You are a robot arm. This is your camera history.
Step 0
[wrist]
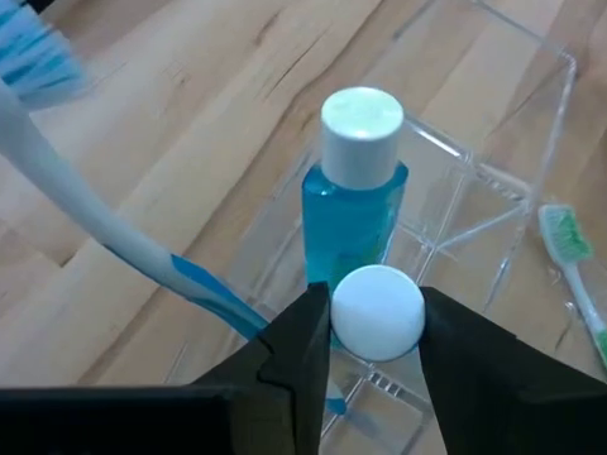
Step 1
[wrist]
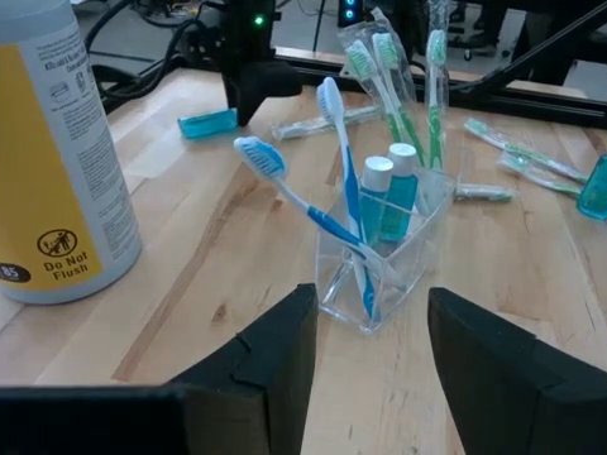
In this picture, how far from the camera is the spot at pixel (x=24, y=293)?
30.9 cm.
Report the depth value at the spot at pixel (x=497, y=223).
41.2 cm.
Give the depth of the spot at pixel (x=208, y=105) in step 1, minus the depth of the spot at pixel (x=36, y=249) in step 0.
41.9 cm.
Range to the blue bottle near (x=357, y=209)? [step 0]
12.9 cm.
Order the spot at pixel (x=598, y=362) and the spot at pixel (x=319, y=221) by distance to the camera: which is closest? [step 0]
The spot at pixel (x=319, y=221).
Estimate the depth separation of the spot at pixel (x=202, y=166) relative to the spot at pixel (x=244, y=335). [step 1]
40.3 cm.
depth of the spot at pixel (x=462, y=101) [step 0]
21.6 cm.
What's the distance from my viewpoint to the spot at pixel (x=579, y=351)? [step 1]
29.3 cm.
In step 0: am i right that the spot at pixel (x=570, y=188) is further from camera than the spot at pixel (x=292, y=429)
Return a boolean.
True
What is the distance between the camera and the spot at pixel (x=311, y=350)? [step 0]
7.4 cm.
